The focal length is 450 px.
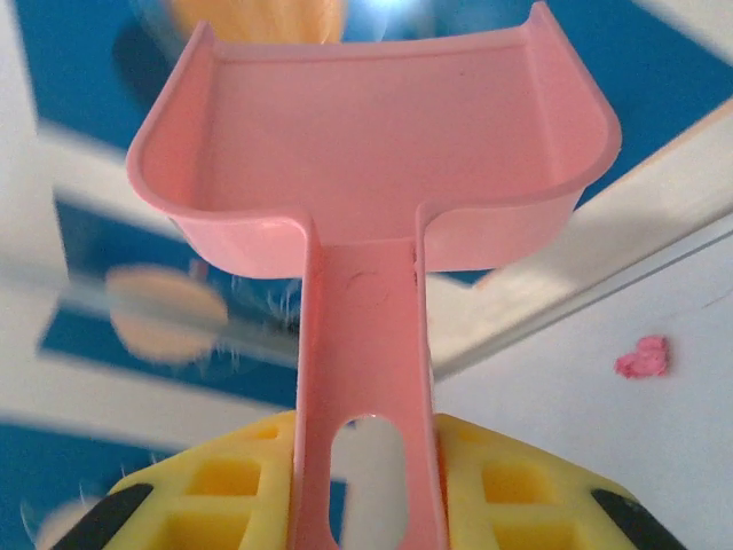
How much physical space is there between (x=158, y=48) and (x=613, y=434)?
2.159ft

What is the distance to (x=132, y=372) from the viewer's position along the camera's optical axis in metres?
0.81

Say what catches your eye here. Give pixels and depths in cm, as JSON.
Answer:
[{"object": "pink scrap", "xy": [644, 359], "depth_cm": 51.5}, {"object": "pan", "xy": [378, 149], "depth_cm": 16.0}]

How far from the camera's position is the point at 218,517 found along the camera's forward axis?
0.06 metres

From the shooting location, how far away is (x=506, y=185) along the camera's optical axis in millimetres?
148

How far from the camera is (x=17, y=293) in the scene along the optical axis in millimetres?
793

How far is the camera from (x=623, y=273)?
607mm

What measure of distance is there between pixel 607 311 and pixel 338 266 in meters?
0.61

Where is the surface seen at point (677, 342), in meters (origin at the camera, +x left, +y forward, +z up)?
(-0.355, 0.505, -0.076)

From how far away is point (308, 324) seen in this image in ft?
0.30

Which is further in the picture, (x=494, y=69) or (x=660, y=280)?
(x=660, y=280)

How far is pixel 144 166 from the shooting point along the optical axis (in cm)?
12.5

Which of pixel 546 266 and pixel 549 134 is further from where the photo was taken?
pixel 546 266

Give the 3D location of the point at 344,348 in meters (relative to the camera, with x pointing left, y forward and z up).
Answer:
(0.004, 0.092, -0.015)

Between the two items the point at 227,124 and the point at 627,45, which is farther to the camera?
the point at 627,45

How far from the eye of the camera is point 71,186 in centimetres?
61.6

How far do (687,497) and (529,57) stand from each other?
0.49 m

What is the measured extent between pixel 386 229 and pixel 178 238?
0.62m
